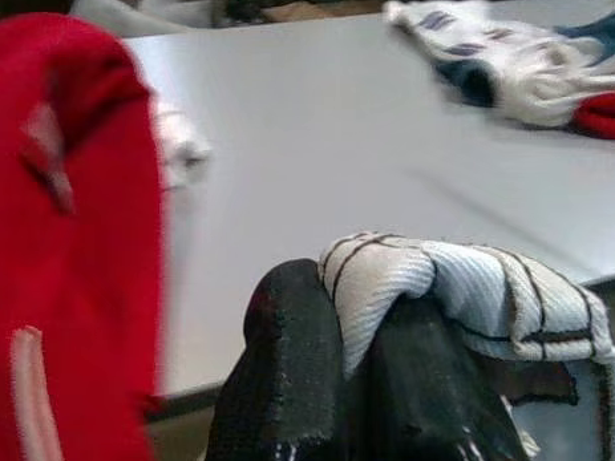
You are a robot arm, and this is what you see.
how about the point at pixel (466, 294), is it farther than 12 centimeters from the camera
no

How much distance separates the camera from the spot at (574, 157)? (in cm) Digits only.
43.3

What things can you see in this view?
I can see a dark gripper, a striped ribbed cloth, a blurry red item at the left, a pale table and more cloth items lying on it.

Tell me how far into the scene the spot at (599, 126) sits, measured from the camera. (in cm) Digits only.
46.1

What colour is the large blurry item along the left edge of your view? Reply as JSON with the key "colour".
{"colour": "red"}

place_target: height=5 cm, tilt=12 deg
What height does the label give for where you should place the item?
5 cm

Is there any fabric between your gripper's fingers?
Yes, there is a piece of fabric held at your gripper's fingers.

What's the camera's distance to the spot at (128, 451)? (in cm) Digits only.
18.3

